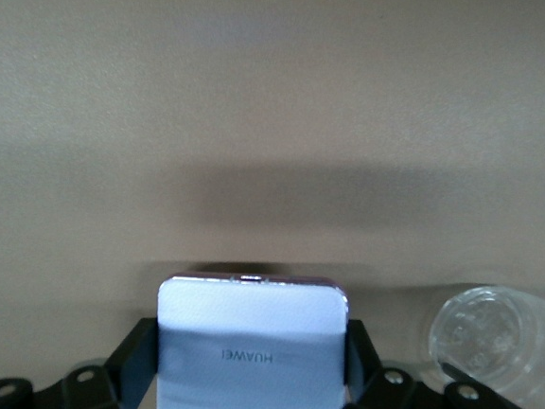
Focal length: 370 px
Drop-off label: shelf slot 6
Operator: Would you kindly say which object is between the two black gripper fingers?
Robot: A phone is between the two black gripper fingers.
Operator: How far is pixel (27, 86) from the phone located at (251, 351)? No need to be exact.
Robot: Around 14 cm
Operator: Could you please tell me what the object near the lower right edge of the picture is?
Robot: It is a clear, round container that looks like a cup.
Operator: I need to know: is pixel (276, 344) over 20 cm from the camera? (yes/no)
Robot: No
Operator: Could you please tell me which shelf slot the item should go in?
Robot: The item should go in shelf slot 6.
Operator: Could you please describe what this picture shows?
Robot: A light-coloured Huawei phone sits between two black gripper fingers above a plain beige surface, with a clear, cup-like container to the right.
